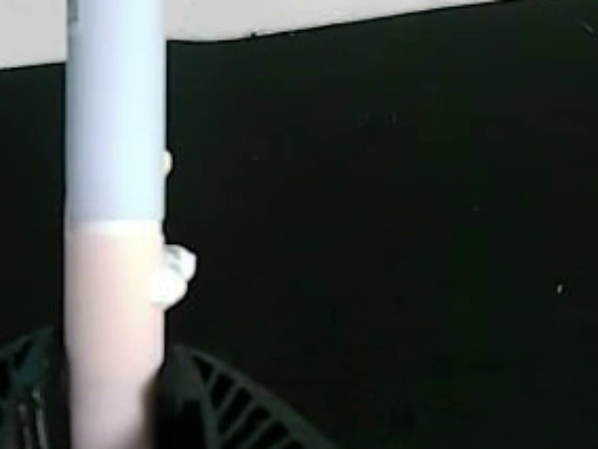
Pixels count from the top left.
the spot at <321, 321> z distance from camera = 424 mm
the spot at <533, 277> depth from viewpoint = 443 mm
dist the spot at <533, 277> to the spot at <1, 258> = 237 mm
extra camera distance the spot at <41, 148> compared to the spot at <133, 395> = 321 mm
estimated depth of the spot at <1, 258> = 425 mm
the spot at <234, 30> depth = 505 mm
